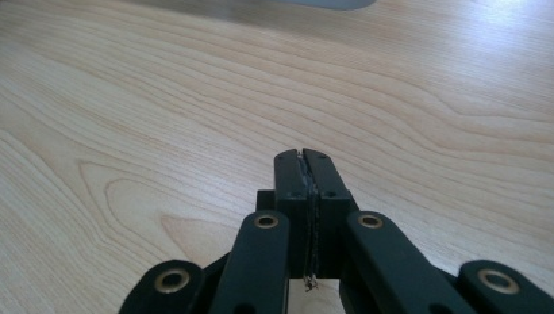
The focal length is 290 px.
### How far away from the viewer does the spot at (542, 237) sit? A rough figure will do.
11 centimetres

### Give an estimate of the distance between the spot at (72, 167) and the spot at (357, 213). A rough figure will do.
17 centimetres

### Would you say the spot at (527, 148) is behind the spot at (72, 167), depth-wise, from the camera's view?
No

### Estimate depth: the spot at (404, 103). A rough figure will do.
16 centimetres

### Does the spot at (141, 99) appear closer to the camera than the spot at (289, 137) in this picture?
No

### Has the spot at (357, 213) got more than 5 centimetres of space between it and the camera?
Yes

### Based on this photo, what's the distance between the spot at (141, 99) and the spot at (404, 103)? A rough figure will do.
16 centimetres

